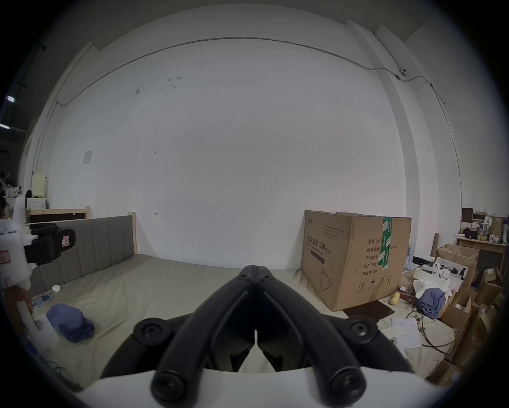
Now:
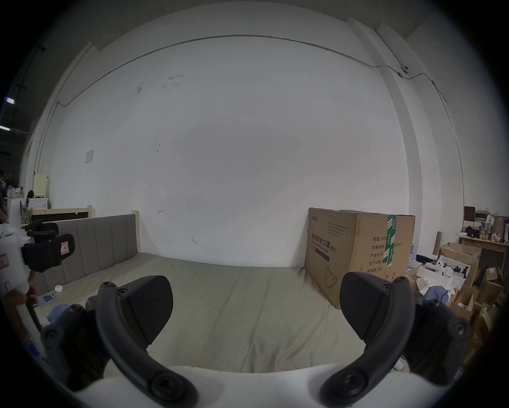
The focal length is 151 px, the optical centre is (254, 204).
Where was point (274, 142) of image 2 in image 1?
[270, 144]
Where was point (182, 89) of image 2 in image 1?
[180, 91]
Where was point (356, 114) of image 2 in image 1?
[353, 116]
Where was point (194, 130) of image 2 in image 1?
[191, 132]
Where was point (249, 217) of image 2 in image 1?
[244, 220]
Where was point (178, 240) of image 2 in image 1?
[175, 242]
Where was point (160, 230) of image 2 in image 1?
[156, 231]
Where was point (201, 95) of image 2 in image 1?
[198, 97]
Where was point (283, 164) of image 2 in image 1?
[279, 167]
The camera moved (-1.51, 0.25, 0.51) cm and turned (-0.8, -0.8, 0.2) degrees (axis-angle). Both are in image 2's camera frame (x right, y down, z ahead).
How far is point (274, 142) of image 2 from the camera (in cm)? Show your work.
Match in image 1: (270, 144)
Lens distortion: small
Without the rotation = (270, 144) rotated by (0.8, 0.8, -0.2) degrees = (272, 141)
Disparity in x = 272 − 274 = -2 px, too small to triangulate
Depth by eye ≈ 116.9 cm
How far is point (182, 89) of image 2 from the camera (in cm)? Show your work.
Match in image 1: (180, 91)
Lens distortion: too large to triangulate
Depth by eye ≈ 115.1 cm
